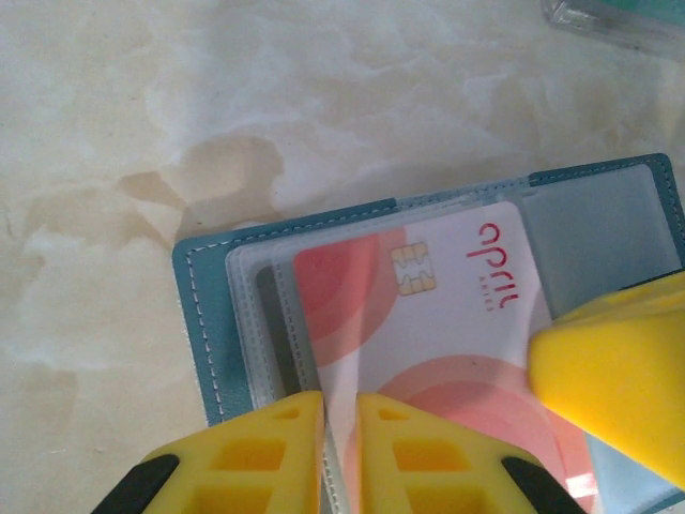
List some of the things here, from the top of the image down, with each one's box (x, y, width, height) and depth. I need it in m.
1. blue card holder: [172, 154, 513, 360], 0.127 m
2. white and pink card: [294, 201, 302, 310], 0.103 m
3. yellow plastic object: [529, 272, 156, 216], 0.077 m

